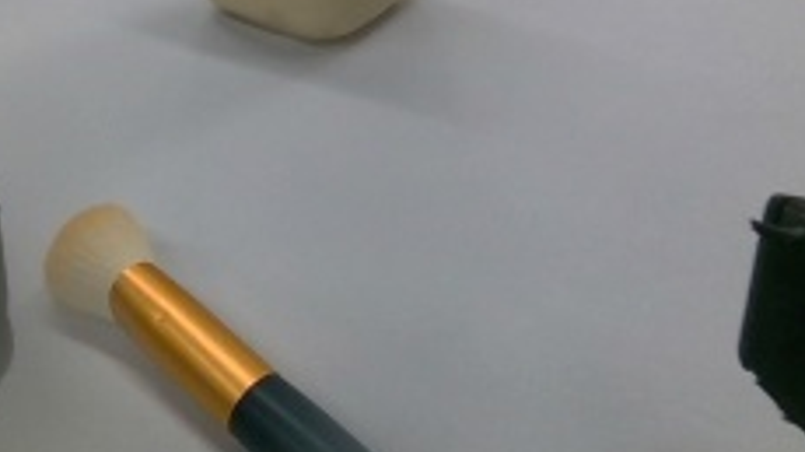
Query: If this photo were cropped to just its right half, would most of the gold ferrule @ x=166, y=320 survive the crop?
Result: no
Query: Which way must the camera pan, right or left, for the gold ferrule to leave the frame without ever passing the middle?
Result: right
